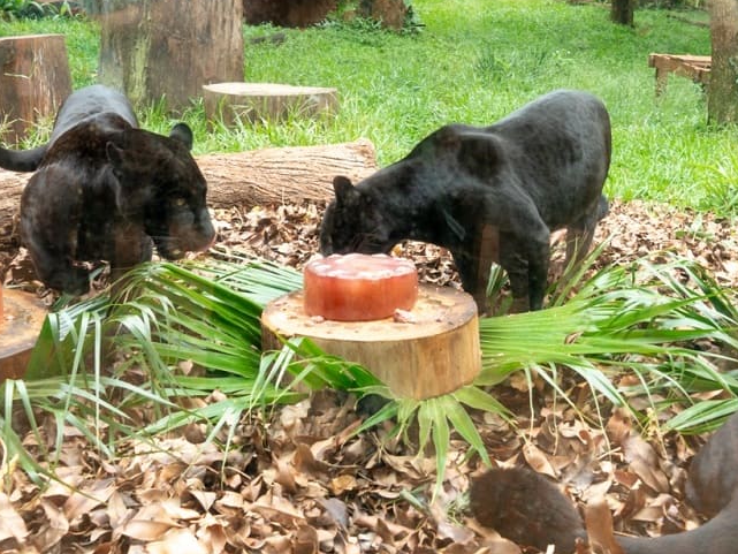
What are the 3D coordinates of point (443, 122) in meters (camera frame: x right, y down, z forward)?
(0.33, -0.68, 4.70)

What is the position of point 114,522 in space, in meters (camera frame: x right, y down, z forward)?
(-0.64, 0.62, 2.72)

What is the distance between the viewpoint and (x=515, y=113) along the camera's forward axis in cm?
418

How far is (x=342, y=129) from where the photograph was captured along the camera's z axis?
5.38 m

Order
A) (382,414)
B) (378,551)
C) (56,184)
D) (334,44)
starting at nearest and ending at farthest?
(378,551), (382,414), (56,184), (334,44)

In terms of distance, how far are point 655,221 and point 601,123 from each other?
1127mm

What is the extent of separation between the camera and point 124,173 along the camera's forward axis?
3745 mm

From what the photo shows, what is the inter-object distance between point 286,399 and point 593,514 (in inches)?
42.1

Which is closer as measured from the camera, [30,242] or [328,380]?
[328,380]

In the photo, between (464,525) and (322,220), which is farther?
(322,220)

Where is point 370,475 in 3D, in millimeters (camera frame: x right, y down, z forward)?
(4, 557, 2984)

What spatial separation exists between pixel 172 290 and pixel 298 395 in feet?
2.46

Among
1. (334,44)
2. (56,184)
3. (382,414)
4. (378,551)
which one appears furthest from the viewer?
(334,44)

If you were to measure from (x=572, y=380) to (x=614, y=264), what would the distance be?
40.4 inches

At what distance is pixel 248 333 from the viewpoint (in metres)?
3.63

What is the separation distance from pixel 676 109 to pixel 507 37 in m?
0.86

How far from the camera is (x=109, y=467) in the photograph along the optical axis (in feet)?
9.88

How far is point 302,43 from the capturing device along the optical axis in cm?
499

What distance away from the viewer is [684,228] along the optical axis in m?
5.19

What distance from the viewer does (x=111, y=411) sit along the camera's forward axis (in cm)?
327

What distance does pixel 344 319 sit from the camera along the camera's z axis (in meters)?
3.33

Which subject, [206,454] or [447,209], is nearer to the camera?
[206,454]

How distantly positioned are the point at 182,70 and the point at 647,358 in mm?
2738
